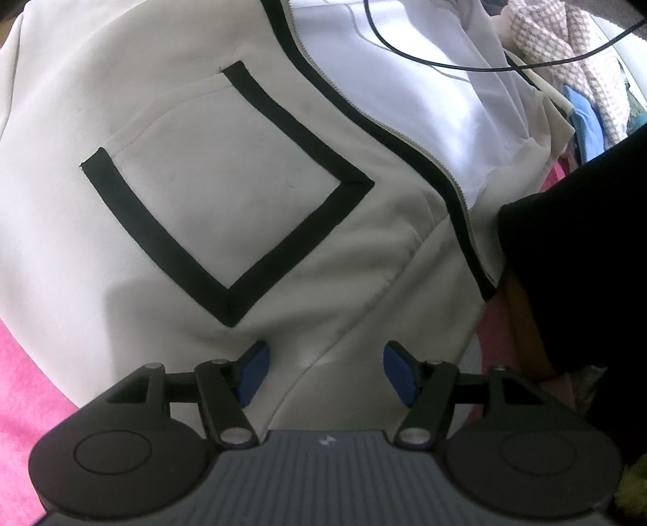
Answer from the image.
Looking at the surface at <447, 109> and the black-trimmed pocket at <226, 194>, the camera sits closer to the black-trimmed pocket at <226, 194>.
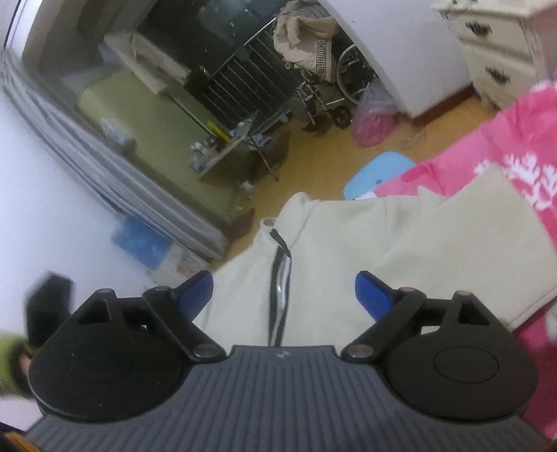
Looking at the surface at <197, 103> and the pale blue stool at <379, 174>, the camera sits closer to the pale blue stool at <379, 174>.
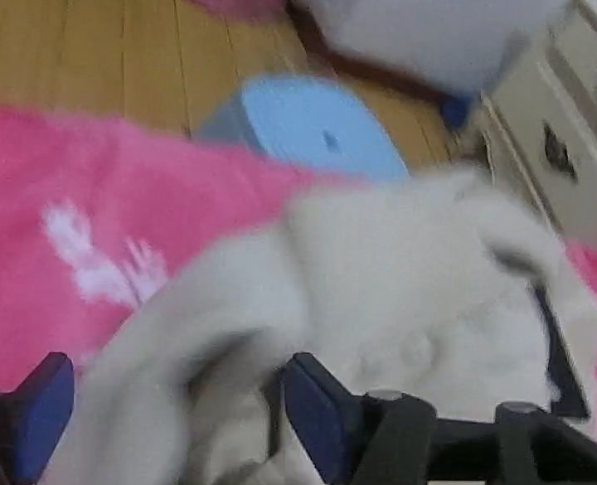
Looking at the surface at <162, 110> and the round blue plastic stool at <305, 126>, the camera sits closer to the round blue plastic stool at <305, 126>.
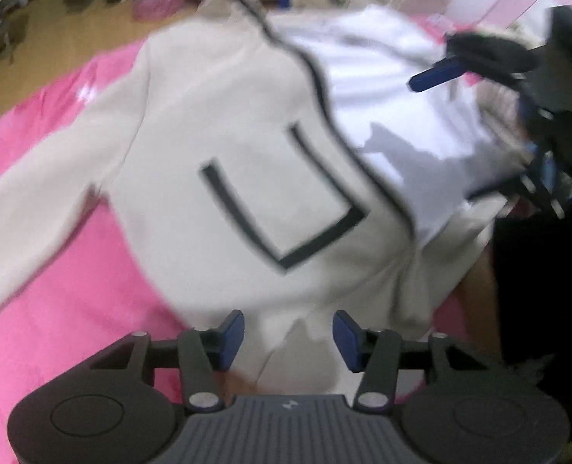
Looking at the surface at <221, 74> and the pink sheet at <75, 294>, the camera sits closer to the pink sheet at <75, 294>.
